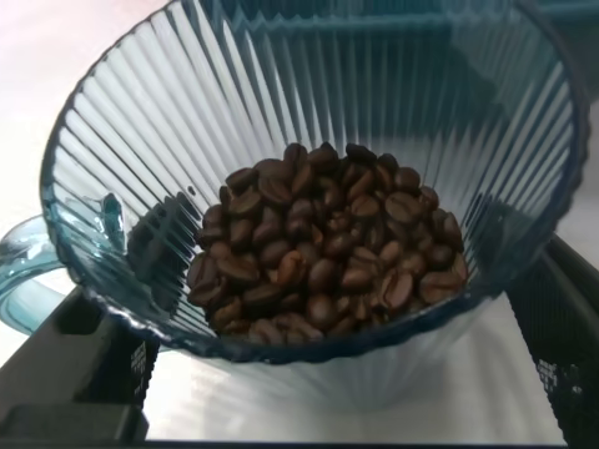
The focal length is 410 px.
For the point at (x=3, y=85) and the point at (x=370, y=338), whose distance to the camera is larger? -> the point at (x=3, y=85)
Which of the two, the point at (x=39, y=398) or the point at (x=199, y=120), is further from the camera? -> the point at (x=199, y=120)
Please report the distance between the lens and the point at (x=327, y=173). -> about 12.8 centimetres
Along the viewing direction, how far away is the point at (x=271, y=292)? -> about 10.9 centimetres
